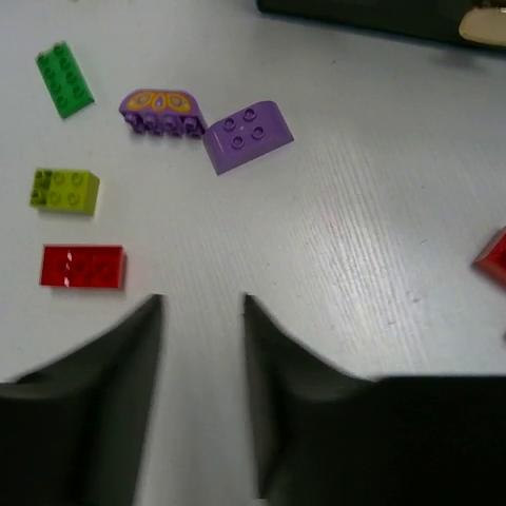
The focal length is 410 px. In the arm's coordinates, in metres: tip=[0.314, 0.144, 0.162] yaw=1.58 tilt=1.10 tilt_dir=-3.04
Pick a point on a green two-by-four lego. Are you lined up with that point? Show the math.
Green two-by-four lego: at (65, 83)
Spot straight below the gripper: (247, 324)
Gap right in the picture ~ -0.153 m
Gap up in the picture ~ 0.201 m
Picture right, in the arm's axes = (cos(yaw), sin(yaw)) = (cos(1.58), sin(1.58)) = (-0.009, 1.000)
Picture up, in the arm's axes = (-sin(yaw), cos(yaw)) = (-1.000, -0.009)
Move = gap right * picture right + gap up * picture up = -0.153 * (-0.009, 1.000) + 0.201 * (-1.000, -0.009) = (-0.200, -0.155) m
Goal = tip + move = (0.314, 0.144) + (-0.200, -0.155) = (0.114, -0.011) m
Distance to move = sqrt((-0.200)**2 + (-0.155)**2) = 0.253 m
Lined up (within 0.02 m)? 0.253 >= 0.02, so no
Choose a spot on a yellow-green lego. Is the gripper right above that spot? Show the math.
Yellow-green lego: at (63, 190)
Spot straight below the gripper: (247, 324)
Gap right in the picture ~ -0.140 m
Gap up in the picture ~ 0.101 m
Picture right, in the arm's axes = (cos(yaw), sin(yaw)) = (cos(1.58), sin(1.58)) = (-0.009, 1.000)
Picture up, in the arm's axes = (-sin(yaw), cos(yaw)) = (-1.000, -0.009)
Move = gap right * picture right + gap up * picture up = -0.140 * (-0.009, 1.000) + 0.101 * (-1.000, -0.009) = (-0.100, -0.141) m
Goal = tip + move = (0.314, 0.144) + (-0.100, -0.141) = (0.214, 0.003) m
Distance to move = sqrt((-0.100)**2 + (-0.141)**2) = 0.173 m
Lined up (within 0.02 m)? 0.173 >= 0.02, so no
